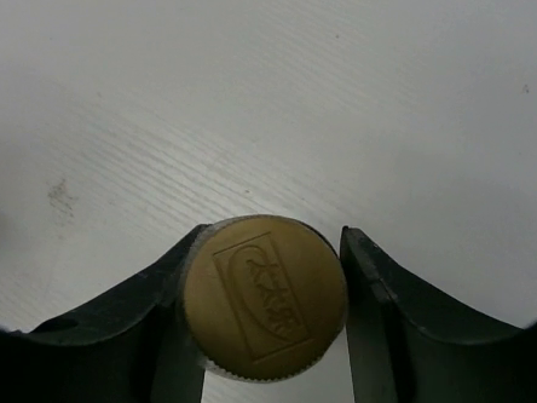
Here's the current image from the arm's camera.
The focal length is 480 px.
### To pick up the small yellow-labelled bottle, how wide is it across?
1.1 inches

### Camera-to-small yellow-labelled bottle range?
3.2 inches

